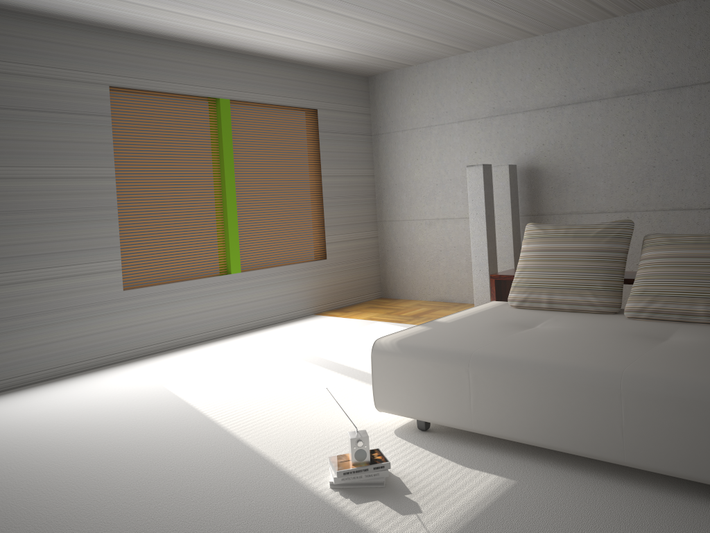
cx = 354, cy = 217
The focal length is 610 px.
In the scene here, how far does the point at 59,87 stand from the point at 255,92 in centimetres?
225

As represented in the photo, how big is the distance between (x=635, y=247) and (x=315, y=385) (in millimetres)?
3854

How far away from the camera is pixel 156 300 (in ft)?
19.8

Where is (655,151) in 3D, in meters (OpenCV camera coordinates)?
(3.08, -0.67, 6.28)

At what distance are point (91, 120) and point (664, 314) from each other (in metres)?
4.91

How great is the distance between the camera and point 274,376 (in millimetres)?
4943

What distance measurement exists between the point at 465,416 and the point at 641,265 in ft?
5.40

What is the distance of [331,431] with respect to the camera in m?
3.65

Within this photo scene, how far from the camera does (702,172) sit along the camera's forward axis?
19.7 feet

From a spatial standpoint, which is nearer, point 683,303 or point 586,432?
point 586,432

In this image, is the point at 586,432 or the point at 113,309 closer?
the point at 586,432

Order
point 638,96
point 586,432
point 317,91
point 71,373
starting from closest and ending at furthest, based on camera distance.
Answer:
1. point 586,432
2. point 71,373
3. point 638,96
4. point 317,91

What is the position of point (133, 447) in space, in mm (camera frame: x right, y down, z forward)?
(-1300, 1348, 3597)

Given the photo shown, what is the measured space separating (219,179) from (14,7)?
254 centimetres

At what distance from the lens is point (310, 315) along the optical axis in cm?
765

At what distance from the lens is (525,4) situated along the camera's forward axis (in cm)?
584

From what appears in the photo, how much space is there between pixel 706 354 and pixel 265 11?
4.42m

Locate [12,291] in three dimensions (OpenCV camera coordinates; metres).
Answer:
(-2.83, 0.61, 5.06)

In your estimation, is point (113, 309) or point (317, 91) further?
point (317, 91)

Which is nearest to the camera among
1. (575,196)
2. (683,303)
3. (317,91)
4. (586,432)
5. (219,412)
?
(586,432)

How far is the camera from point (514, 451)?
10.5ft

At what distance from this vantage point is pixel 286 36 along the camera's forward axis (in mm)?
6416

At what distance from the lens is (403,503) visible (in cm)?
272
